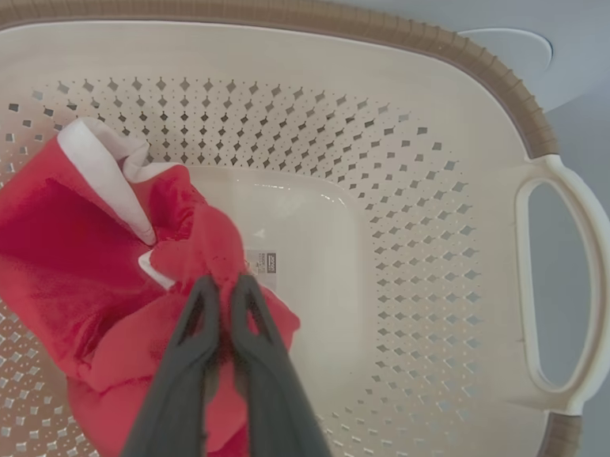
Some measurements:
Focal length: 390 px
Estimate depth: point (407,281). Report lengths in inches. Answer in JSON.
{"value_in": 8.8}

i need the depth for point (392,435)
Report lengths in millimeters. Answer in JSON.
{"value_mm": 197}

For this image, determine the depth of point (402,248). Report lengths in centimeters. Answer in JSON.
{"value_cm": 22.9}

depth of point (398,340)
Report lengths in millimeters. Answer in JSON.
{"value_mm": 222}

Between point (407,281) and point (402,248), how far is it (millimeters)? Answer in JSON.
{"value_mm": 19}

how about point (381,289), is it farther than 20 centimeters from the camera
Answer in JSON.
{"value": true}

